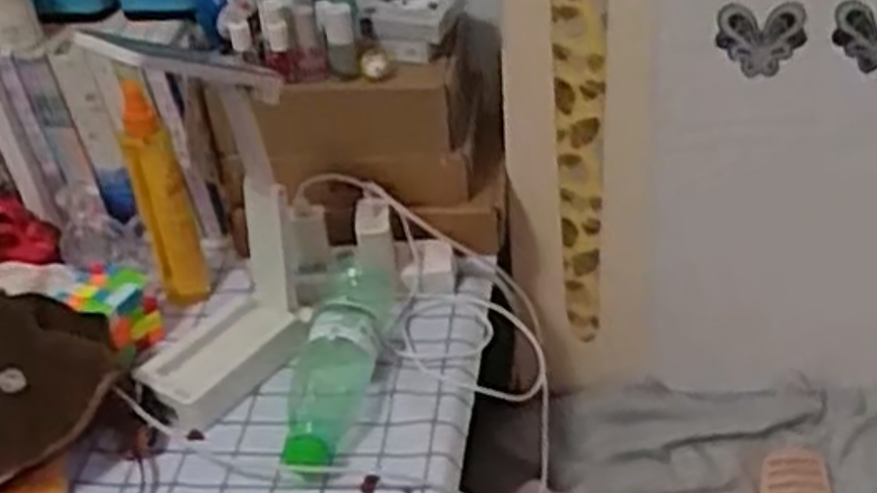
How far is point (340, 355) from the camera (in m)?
0.939
